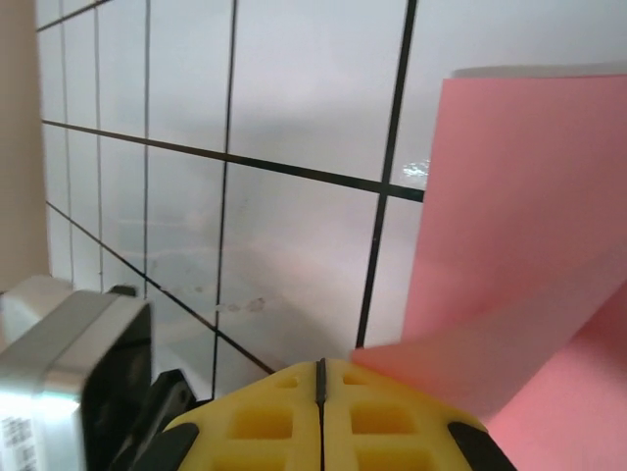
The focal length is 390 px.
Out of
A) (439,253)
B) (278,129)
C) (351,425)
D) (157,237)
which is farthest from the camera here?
(157,237)

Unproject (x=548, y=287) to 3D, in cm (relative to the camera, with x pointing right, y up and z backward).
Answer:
(6.3, -1.3, -10.3)

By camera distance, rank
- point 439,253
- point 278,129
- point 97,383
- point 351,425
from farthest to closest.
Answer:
point 278,129 → point 439,253 → point 97,383 → point 351,425

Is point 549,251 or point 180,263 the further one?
point 180,263

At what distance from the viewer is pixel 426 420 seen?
6.4 centimetres

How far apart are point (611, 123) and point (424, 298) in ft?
0.229

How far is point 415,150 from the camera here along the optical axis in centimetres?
12.6

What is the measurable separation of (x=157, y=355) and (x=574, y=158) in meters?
0.291

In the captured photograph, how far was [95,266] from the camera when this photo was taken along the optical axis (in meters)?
0.378

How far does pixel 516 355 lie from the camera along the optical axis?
0.110 meters

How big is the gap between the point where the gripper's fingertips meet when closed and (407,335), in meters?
0.053

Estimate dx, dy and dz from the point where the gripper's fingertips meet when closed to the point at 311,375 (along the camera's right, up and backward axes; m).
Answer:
(-0.003, 0.006, 0.012)

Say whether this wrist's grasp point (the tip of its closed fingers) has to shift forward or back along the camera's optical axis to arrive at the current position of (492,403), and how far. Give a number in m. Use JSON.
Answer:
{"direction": "forward", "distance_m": 0.023}

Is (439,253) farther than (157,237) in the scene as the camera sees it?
No

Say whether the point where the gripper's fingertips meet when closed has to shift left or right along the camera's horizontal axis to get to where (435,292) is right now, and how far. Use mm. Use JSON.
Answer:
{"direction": "right", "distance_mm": 38}

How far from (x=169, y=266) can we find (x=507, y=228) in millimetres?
217

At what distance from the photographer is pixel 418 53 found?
0.400ft

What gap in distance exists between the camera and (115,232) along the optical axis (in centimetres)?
33.1

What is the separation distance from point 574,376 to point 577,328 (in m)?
0.013

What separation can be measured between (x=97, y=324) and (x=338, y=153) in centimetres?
10.0

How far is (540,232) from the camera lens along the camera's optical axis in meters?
0.103

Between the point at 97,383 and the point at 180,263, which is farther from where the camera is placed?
the point at 180,263

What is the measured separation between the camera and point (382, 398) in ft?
0.233

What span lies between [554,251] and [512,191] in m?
0.019

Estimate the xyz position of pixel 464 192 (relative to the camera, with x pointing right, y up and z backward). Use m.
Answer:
(0.046, 0.014, -0.116)

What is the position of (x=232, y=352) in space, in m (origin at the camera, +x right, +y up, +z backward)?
(-0.045, -0.063, -0.217)

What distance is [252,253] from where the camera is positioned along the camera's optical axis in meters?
0.195
